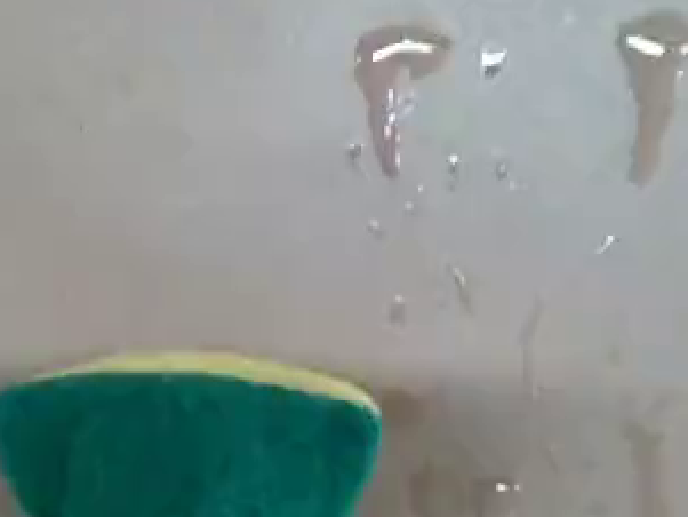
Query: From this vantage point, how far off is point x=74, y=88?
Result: 16.7 cm.
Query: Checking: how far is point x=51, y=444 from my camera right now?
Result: 12.5 cm.
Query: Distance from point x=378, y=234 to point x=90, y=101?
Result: 6.0 cm.
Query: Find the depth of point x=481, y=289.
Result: 16.8 cm.
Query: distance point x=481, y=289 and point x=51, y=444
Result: 8.3 cm.
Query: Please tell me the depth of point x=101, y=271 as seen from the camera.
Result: 16.7 cm.
